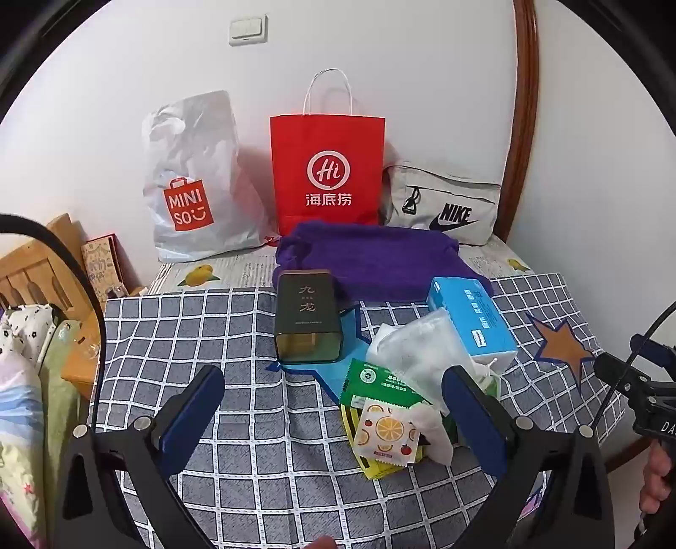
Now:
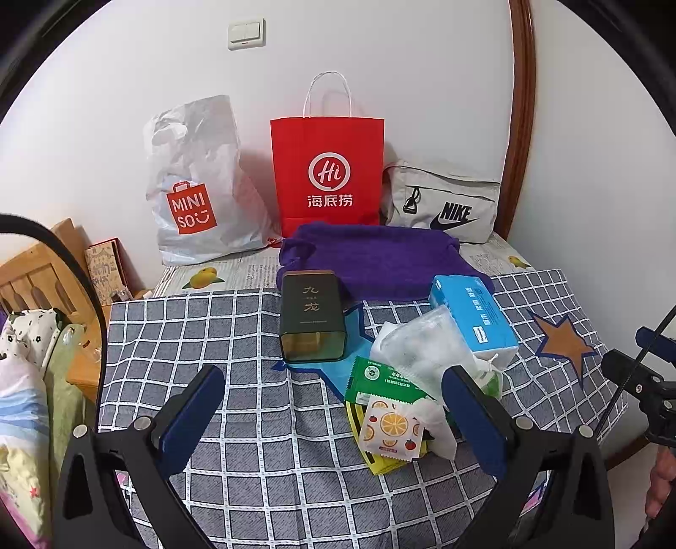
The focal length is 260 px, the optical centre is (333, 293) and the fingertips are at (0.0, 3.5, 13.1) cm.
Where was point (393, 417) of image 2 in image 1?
[388, 422]
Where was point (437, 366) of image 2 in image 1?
[434, 370]
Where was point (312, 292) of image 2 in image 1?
[308, 292]
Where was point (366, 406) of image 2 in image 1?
[361, 409]
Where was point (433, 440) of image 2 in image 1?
[429, 445]
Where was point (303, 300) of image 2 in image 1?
[299, 300]
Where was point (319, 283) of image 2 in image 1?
[316, 283]
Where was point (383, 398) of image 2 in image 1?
[379, 402]
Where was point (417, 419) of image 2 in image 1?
[413, 423]
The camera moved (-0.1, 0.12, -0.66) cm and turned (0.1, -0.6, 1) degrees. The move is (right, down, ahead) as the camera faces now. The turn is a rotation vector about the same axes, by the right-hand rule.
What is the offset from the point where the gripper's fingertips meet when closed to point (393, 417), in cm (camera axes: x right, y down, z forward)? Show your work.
In image 1: (388, 422)
Lens distortion: too large to triangulate
Estimated depth ~ 23.7 cm
Right of the camera ~ 6.0 cm
Down from the camera ~ 12.6 cm
Offset = (right, down, depth) - fingertips = (6.0, 12.6, 23.7) - (0.0, 3.5, 13.1) = (6.0, 9.1, 10.6) cm
Between the fingers? no
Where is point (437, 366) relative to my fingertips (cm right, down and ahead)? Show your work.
In image 1: (434, 370)
Lens distortion: small
Without the rotation = (434, 370) rotated by (-0.1, 0.6, -1) degrees = (439, 369)
Disparity in y = 369 - 366 = 3 px, too small to triangulate
Estimated depth ~ 25.8 cm
Right of the camera ~ 11.2 cm
Down from the camera ~ 8.0 cm
Offset = (right, down, depth) - fingertips = (11.2, 8.0, 25.8) - (0.0, 3.5, 13.1) = (11.2, 4.5, 12.7) cm
Between the fingers? no
